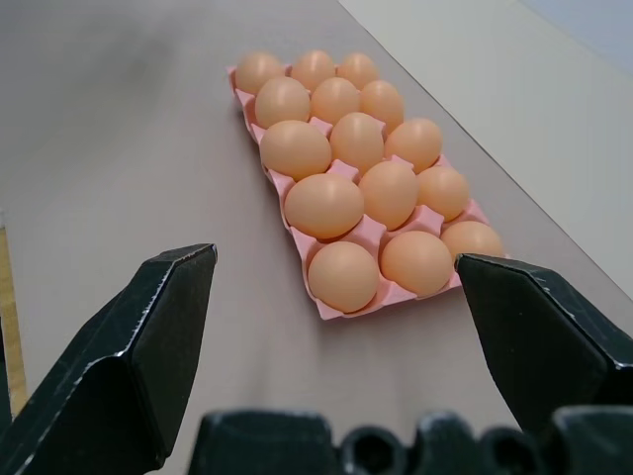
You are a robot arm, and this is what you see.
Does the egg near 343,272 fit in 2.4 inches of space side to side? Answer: yes
